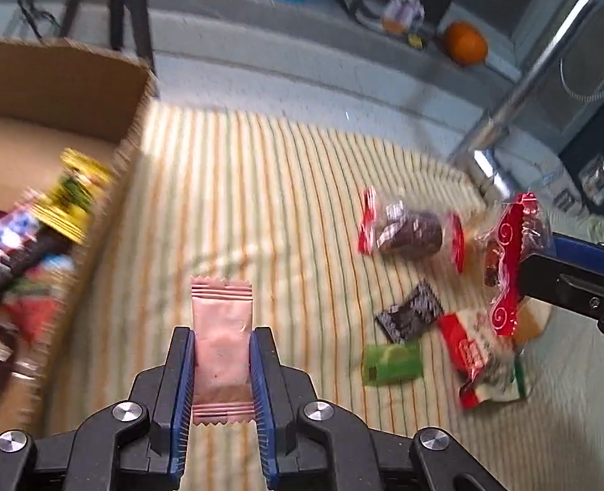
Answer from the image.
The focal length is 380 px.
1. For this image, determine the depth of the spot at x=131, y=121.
8.4 inches
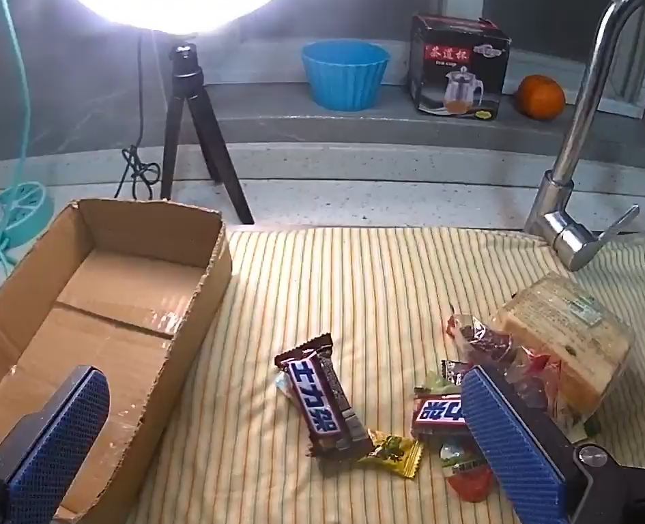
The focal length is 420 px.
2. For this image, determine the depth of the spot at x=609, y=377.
10.1 inches
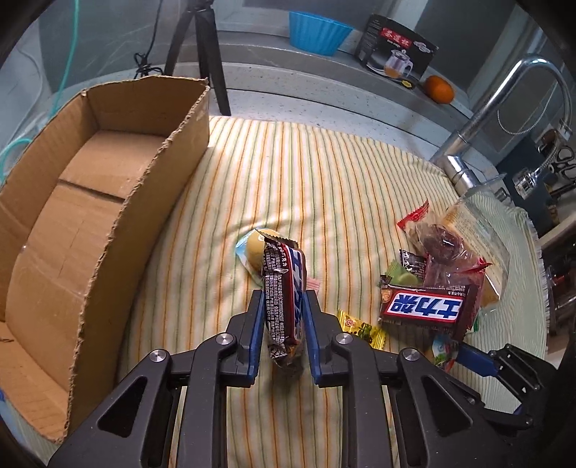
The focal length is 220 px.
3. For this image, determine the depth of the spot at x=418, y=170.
9.9 inches
